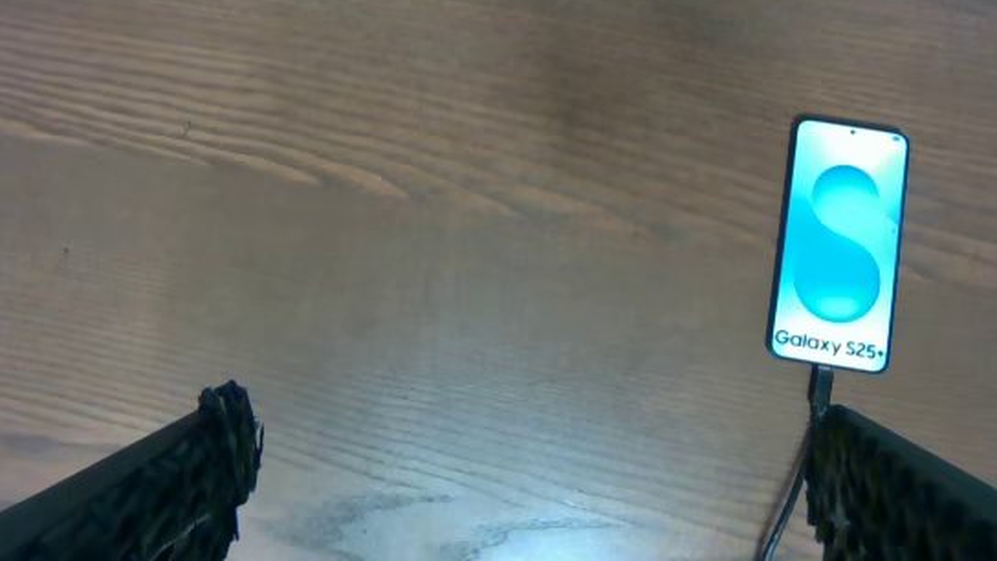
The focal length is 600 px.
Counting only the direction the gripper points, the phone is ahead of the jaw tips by 0.25 m.
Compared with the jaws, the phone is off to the right.
